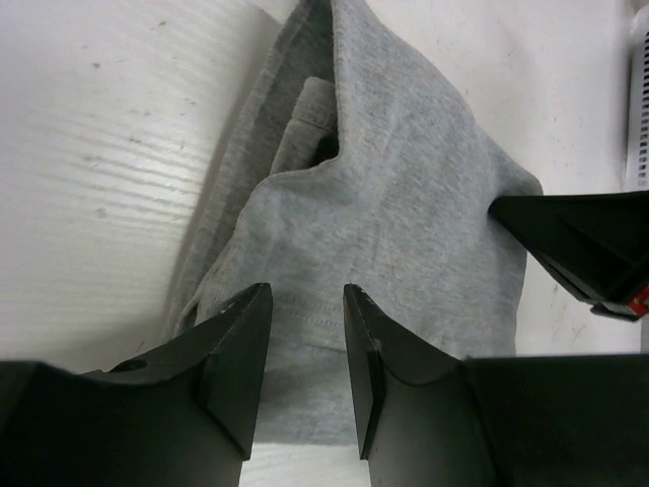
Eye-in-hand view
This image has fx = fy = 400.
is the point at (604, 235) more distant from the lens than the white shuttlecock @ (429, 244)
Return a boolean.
I can't spot any white shuttlecock.

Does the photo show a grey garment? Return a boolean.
True

